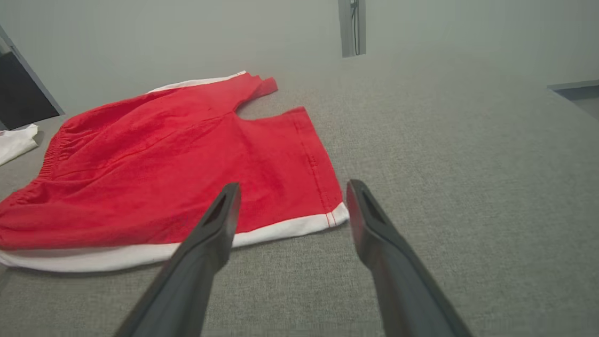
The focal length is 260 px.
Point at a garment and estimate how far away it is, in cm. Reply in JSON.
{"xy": [147, 154], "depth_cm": 27.0}
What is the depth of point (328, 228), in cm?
19.1
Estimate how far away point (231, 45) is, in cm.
72.6
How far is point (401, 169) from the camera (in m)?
0.218
